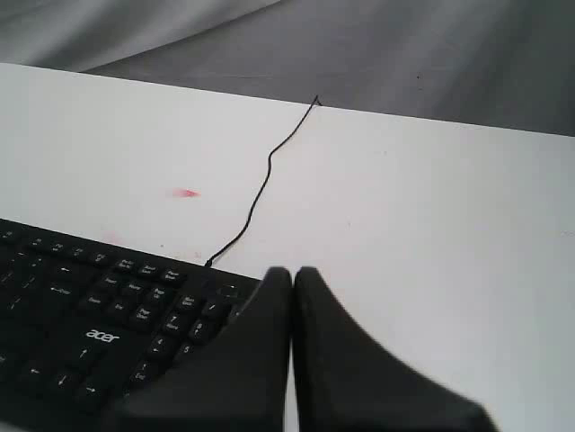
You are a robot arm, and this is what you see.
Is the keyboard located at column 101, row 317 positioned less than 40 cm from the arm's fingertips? Yes.
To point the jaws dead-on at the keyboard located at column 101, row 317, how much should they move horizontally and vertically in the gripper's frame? Left 12.5 cm, down 10.6 cm.
